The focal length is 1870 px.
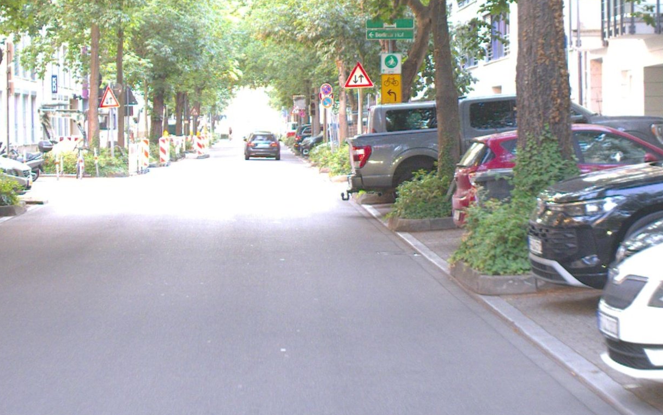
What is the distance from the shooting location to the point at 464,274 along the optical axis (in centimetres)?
2007

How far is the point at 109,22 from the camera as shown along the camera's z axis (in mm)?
60286

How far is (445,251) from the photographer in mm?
23960

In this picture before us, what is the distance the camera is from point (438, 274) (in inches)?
788

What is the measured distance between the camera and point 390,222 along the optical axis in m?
30.5

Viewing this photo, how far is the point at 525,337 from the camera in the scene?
14.3 m

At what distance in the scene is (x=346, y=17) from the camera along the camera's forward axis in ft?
167

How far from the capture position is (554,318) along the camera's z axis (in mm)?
15103

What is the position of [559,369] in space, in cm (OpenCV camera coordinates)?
(149, 105, 1230)

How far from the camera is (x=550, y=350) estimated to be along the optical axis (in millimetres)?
13410
